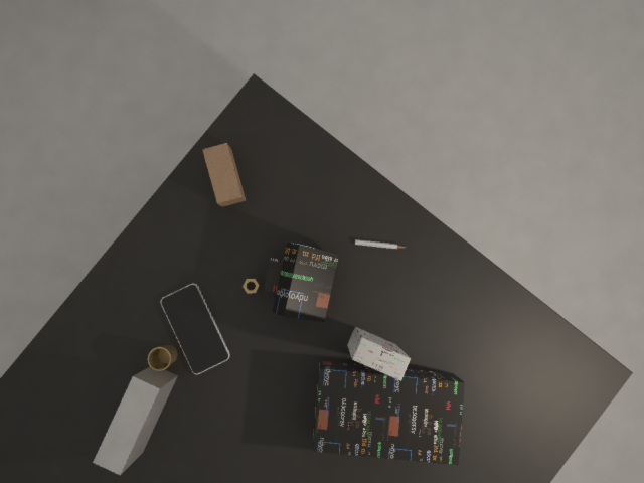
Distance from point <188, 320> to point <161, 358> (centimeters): 8.4
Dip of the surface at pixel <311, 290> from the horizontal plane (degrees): 37
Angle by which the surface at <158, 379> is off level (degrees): 90
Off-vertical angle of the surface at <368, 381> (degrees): 90
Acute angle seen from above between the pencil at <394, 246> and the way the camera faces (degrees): 85
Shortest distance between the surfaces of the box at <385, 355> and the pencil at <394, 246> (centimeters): 14.8
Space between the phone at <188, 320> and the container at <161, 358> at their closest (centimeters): 1.0
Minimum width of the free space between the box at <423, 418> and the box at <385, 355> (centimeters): 0.8
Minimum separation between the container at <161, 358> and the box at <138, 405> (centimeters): 0.6
